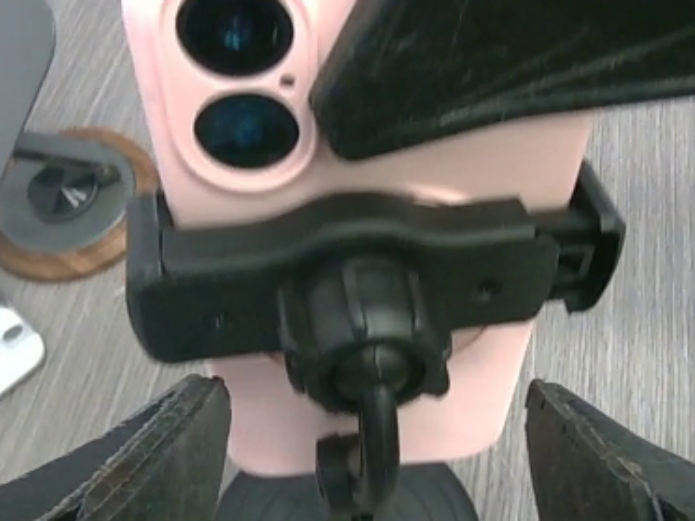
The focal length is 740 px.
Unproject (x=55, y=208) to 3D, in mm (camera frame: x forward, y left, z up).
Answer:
(373, 144, 25)

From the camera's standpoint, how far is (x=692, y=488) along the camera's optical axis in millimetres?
84

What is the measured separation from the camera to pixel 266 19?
0.352ft

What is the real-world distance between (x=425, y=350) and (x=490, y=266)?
0.020m

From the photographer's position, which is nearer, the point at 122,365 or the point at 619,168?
the point at 122,365

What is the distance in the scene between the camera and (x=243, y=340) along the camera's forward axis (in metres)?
0.132

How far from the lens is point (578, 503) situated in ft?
0.350

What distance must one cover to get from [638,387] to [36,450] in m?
0.270

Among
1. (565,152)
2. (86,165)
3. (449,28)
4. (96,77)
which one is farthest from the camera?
(96,77)

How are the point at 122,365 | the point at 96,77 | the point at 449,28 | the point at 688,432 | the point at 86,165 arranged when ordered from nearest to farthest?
1. the point at 449,28
2. the point at 688,432
3. the point at 122,365
4. the point at 86,165
5. the point at 96,77

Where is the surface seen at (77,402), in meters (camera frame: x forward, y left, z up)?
(0.334, 0.122, -0.064)

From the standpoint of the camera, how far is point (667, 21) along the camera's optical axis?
9.9 cm

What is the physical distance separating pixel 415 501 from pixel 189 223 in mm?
198

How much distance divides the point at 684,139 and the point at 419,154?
12.97 inches

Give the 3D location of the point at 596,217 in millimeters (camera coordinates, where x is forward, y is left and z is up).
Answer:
(130, -45, 8)

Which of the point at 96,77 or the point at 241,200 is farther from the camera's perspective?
the point at 96,77

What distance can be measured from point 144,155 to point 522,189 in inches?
12.00

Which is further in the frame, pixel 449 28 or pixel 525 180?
pixel 525 180

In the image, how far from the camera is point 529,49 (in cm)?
10.2

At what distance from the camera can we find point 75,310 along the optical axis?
0.359 metres

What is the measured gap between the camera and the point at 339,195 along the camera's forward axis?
12.6 centimetres

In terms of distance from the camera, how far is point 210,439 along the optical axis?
135 mm
